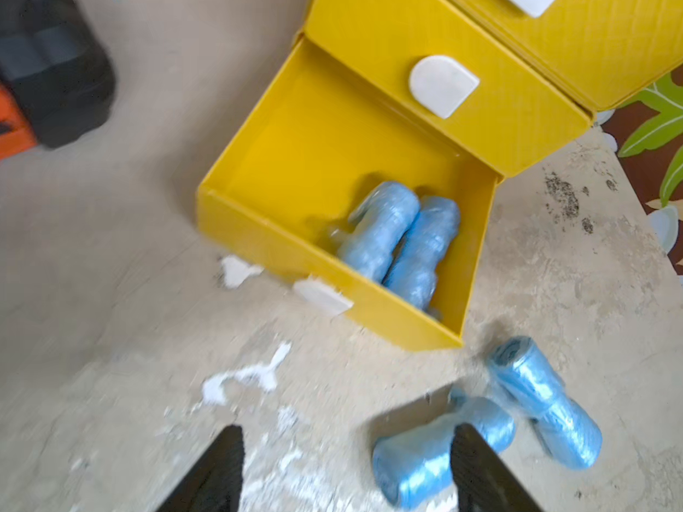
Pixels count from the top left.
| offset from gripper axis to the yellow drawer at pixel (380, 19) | right 0.017 m, up 0.098 m |
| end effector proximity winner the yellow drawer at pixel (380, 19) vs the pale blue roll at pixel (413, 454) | the pale blue roll |
